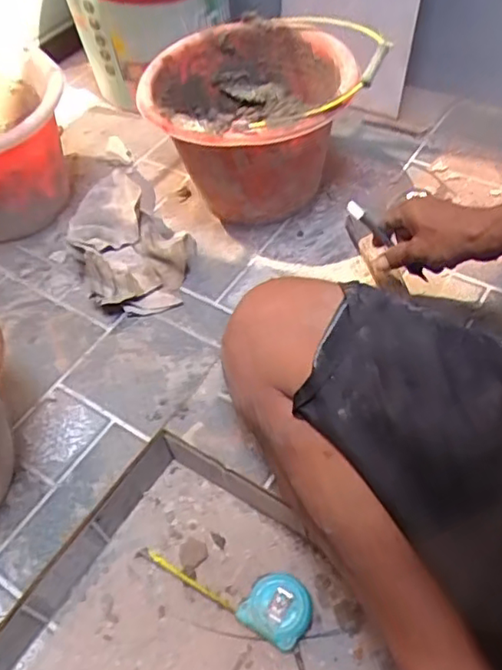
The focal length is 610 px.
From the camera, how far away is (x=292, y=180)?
855 mm

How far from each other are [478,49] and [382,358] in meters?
0.730

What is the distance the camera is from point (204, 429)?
711 millimetres

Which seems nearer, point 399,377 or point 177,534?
point 399,377

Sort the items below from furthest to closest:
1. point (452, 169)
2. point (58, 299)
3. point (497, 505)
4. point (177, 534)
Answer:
1. point (452, 169)
2. point (58, 299)
3. point (177, 534)
4. point (497, 505)

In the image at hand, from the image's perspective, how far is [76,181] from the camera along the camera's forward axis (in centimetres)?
102.1

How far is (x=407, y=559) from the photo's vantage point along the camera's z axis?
1.542 ft

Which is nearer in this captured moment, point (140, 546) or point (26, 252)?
point (140, 546)

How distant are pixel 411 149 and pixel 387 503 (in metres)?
0.715

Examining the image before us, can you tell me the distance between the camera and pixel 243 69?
3.218 feet

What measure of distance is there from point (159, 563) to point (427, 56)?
874 mm

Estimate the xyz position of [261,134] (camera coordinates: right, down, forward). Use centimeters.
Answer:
(1.3, -25.0, 75.2)

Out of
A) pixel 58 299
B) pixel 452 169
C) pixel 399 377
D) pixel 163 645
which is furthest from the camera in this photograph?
pixel 452 169

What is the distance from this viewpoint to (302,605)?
0.636 m

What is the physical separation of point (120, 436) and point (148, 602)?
0.184 metres

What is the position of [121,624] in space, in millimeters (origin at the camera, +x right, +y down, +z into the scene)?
(-140, 314, 672)

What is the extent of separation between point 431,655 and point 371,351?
240mm

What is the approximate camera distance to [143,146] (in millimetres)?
1098

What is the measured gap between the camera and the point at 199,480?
74.8cm

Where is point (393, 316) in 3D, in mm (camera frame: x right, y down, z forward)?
(130, -17, 555)

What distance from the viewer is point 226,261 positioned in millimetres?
882

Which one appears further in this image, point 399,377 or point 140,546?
point 140,546

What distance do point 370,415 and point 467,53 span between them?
0.770 metres
